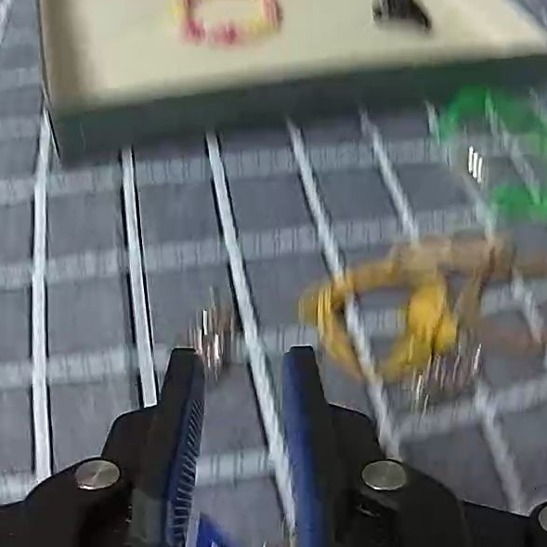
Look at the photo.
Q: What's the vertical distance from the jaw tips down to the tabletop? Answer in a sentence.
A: I'd estimate 6.2 centimeters.
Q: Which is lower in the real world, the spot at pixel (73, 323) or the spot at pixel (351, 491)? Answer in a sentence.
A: It's the spot at pixel (73, 323).
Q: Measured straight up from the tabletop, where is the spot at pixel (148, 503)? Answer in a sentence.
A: It's 10.6 centimeters up.
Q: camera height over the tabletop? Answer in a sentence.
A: It's 18.6 centimeters up.
